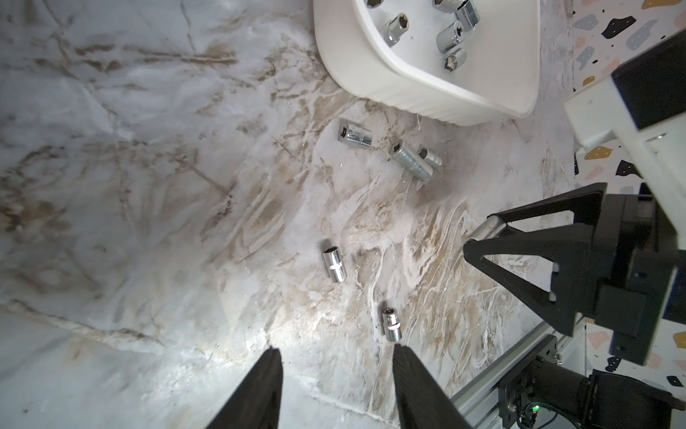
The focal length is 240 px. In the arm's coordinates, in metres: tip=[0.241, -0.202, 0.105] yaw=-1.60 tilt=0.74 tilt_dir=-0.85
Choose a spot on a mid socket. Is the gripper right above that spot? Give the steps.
Mid socket: pixel (334, 265)
Going straight down, the gripper lands at: (268, 300)
Error right in the image ≈ 0.047 m
Error up in the image ≈ 0.020 m
Image right, in the arm's axes = (cos(yaw), sin(yaw)) = (cos(-1.60), sin(-1.60)) = (-0.029, -1.000)
Image up, in the arm's axes = (-sin(yaw), cos(yaw)) = (1.000, -0.029)
Move = error right · image right + error up · image up = 0.047 · (-0.029, -1.000) + 0.020 · (1.000, -0.029) = (0.019, -0.048) m
Goal = tip + move = (0.241, -0.202) + (0.019, -0.048) = (0.260, -0.250) m
Distance to move = √(0.019² + (-0.048)²) = 0.052 m
Lined up (within 0.02 m)? 0.052 ≥ 0.02, so no
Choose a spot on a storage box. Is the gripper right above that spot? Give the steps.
Storage box: pixel (408, 89)
Going straight down, the gripper lands at: (268, 300)
Error right in the image ≈ 0.084 m
Error up in the image ≈ 0.141 m
Image right, in the arm's axes = (cos(yaw), sin(yaw)) = (cos(-1.60), sin(-1.60)) = (-0.029, -1.000)
Image up, in the arm's axes = (-sin(yaw), cos(yaw)) = (1.000, -0.029)
Move = error right · image right + error up · image up = 0.084 · (-0.029, -1.000) + 0.141 · (1.000, -0.029) = (0.139, -0.088) m
Goal = tip + move = (0.241, -0.202) + (0.139, -0.088) = (0.380, -0.290) m
Distance to move = √(0.139² + (-0.088)²) = 0.165 m
Lined up (within 0.02 m)? 0.165 ≥ 0.02, so no
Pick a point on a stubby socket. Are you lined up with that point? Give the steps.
Stubby socket: pixel (356, 135)
Going straight down, the gripper lands at: (268, 300)
Error right in the image ≈ 0.066 m
Error up in the image ≈ 0.117 m
Image right, in the arm's axes = (cos(yaw), sin(yaw)) = (cos(-1.60), sin(-1.60)) = (-0.029, -1.000)
Image up, in the arm's axes = (-sin(yaw), cos(yaw)) = (1.000, -0.029)
Move = error right · image right + error up · image up = 0.066 · (-0.029, -1.000) + 0.117 · (1.000, -0.029) = (0.115, -0.069) m
Goal = tip + move = (0.241, -0.202) + (0.115, -0.069) = (0.356, -0.271) m
Distance to move = √(0.115² + (-0.069)²) = 0.134 m
Lined up (within 0.02 m)? 0.134 ≥ 0.02, so no
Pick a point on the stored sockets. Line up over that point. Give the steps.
Stored sockets: pixel (449, 37)
Going straight down, the gripper lands at: (268, 300)
Error right in the image ≈ 0.178 m
Error up in the image ≈ 0.229 m
Image right, in the arm's axes = (cos(yaw), sin(yaw)) = (cos(-1.60), sin(-1.60)) = (-0.029, -1.000)
Image up, in the arm's axes = (-sin(yaw), cos(yaw)) = (1.000, -0.029)
Move = error right · image right + error up · image up = 0.178 · (-0.029, -1.000) + 0.229 · (1.000, -0.029) = (0.224, -0.185) m
Goal = tip + move = (0.241, -0.202) + (0.224, -0.185) = (0.465, -0.387) m
Distance to move = √(0.224² + (-0.185)²) = 0.291 m
Lined up before the move (within 0.02 m)? 0.291 ≥ 0.02, so no
